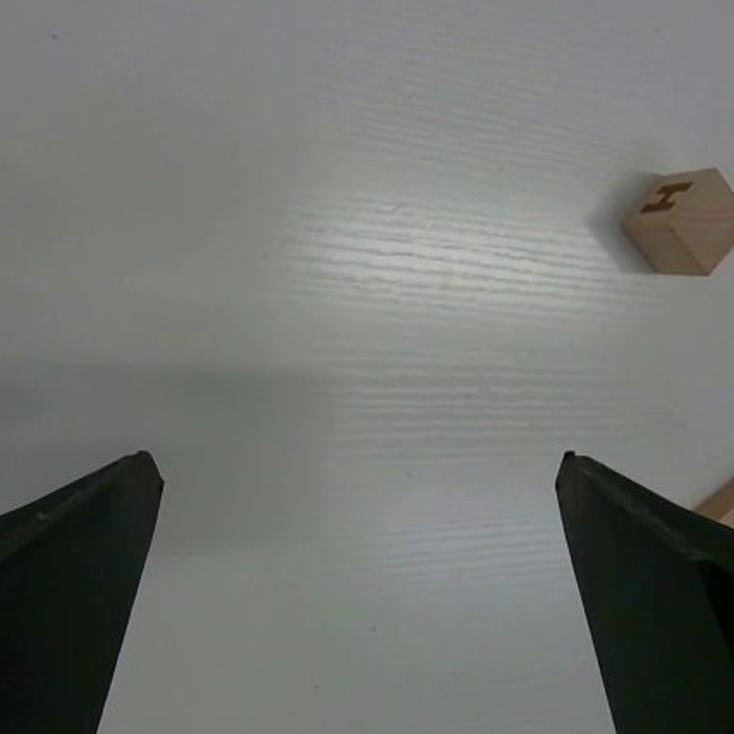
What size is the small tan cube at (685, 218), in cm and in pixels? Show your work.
True size ≈ 4.0 cm
Opposite edges: (653, 187), (724, 257)
Apparent size = √((724 − 653)² + (257 − 187)²) = 100 px
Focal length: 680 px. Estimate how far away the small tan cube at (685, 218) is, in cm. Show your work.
Distance from the camera = focal length × true size ÷ apparent size = 680 × 4.0 ÷ 100 = 27.2 cm
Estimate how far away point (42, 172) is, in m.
0.214
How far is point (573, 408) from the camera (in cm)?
28.6
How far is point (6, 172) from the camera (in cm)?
21.1
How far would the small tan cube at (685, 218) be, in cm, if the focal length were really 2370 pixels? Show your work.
Distance from the camera = focal length × true size ÷ apparent size = 2370 × 4.0 ÷ 100 = 94.8 cm
